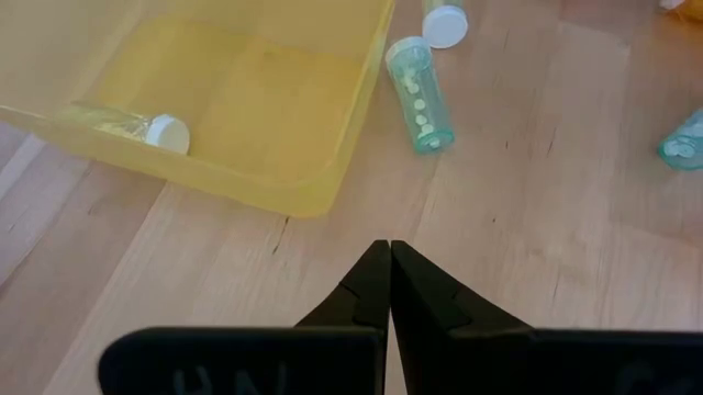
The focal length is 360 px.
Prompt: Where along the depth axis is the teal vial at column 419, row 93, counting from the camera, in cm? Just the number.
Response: 21.0

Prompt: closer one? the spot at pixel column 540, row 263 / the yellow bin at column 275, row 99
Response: spot at pixel column 540, row 263

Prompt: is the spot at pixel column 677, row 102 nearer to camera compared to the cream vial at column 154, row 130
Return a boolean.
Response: False

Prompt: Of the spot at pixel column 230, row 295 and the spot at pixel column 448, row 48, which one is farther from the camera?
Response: spot at pixel column 448, row 48

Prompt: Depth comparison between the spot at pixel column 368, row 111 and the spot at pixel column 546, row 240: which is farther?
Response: spot at pixel column 368, row 111

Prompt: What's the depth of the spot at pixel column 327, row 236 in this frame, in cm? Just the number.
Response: 19.3

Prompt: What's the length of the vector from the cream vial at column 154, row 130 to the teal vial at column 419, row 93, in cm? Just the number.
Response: 14.8

